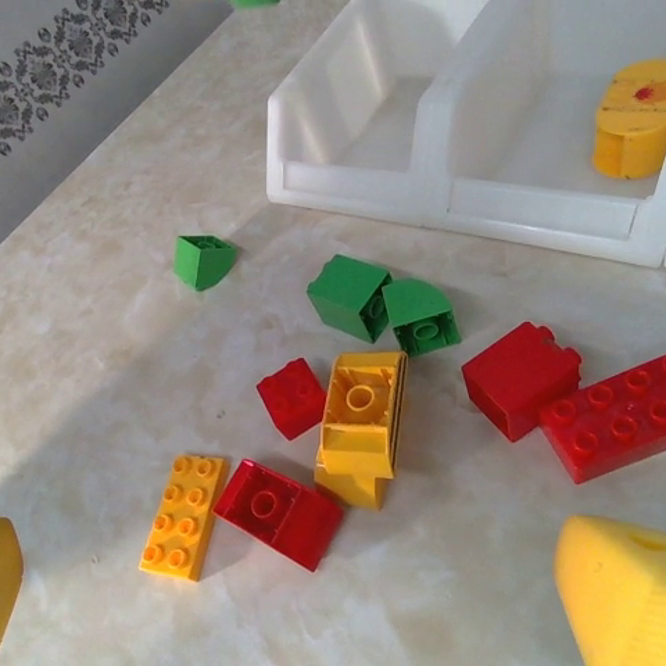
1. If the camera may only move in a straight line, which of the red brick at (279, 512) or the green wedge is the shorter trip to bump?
The red brick
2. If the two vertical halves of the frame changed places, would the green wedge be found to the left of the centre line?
No
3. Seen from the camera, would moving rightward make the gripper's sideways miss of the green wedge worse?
Yes
